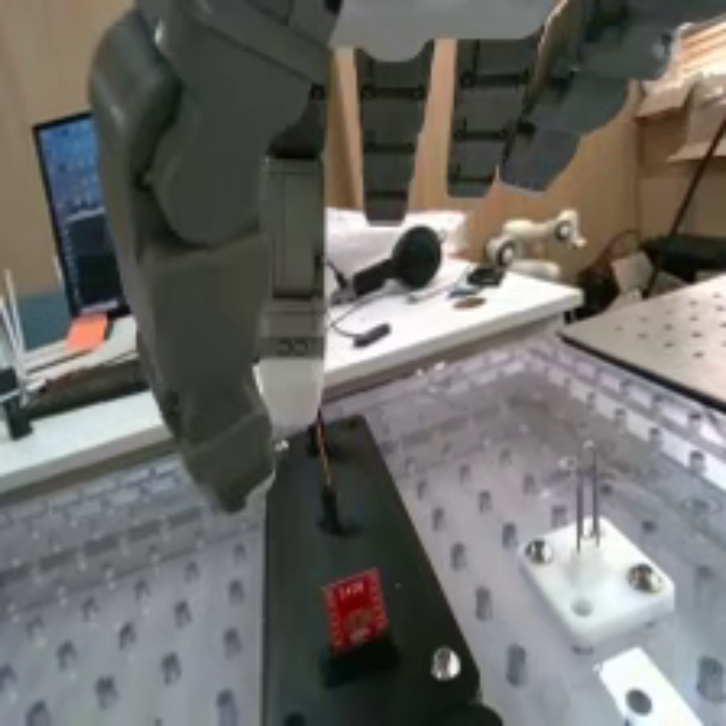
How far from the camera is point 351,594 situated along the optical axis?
149mm

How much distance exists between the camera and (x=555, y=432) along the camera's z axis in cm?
26.1

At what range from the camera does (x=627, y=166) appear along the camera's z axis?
292.2 centimetres

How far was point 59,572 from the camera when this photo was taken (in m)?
0.248

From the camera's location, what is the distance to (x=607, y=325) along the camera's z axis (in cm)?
38.6

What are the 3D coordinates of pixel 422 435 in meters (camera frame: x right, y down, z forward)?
(0.036, 0.037, 0.291)

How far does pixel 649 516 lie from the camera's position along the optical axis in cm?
18.9

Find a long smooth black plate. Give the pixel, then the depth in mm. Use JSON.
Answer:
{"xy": [290, 559], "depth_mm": 200}

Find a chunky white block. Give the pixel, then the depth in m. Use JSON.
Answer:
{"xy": [597, 581], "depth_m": 0.158}

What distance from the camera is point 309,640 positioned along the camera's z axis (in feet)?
0.532

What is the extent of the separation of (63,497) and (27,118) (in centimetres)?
256.9

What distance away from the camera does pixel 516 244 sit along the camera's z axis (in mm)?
2602

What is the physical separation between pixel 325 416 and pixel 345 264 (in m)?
0.749

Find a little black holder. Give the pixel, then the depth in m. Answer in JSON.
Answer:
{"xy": [361, 662], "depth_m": 0.147}

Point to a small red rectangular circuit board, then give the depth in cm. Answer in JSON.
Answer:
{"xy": [358, 607], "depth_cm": 15.0}

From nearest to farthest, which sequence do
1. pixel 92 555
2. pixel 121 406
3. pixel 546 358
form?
pixel 92 555, pixel 546 358, pixel 121 406

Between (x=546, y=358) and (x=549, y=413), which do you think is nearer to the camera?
(x=549, y=413)

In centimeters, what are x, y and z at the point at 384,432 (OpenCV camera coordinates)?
(1.1, 3.7, 30.7)

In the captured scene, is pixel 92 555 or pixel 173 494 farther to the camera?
pixel 173 494

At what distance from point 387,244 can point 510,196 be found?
76.76 inches

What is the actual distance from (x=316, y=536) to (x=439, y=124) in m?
2.610
